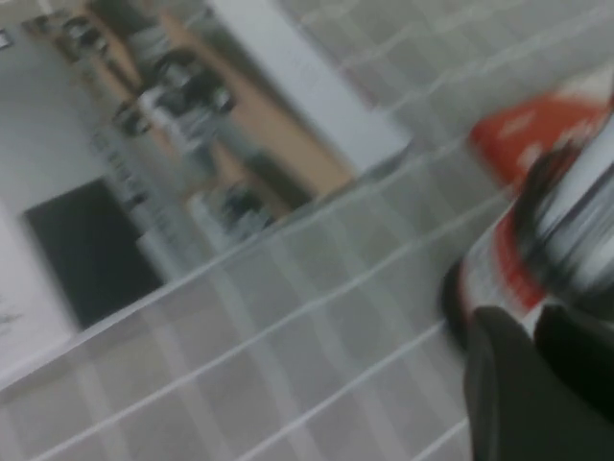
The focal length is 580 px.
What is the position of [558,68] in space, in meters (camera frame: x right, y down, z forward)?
(0.214, -0.139, 0.483)

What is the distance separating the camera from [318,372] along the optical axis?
312 millimetres

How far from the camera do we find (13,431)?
26.2 cm

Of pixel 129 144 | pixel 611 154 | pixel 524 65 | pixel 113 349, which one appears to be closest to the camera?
pixel 611 154

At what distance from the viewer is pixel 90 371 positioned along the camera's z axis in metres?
0.284

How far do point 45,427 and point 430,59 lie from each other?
1.189ft

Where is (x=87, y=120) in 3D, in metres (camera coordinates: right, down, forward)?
(-0.129, -0.071, 0.357)

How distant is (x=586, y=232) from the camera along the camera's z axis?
0.843 feet

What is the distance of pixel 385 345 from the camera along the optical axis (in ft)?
1.083

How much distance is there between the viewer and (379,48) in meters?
0.443

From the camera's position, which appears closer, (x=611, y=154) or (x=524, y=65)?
(x=611, y=154)

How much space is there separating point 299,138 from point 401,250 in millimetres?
102

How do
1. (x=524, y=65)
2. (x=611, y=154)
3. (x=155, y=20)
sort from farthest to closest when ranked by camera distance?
(x=524, y=65)
(x=155, y=20)
(x=611, y=154)

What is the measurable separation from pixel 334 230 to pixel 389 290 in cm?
5.0

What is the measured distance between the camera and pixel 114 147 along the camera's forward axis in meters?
0.353

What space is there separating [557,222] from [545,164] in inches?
1.30

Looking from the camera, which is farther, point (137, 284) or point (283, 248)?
point (283, 248)

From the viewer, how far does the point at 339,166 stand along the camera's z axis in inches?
15.28

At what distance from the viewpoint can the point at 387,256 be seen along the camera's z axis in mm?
362

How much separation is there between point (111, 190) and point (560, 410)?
303mm

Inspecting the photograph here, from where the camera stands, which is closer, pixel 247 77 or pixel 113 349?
pixel 113 349

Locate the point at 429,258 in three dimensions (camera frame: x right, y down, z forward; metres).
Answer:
(0.083, 0.014, 0.369)

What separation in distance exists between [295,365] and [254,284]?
51 mm
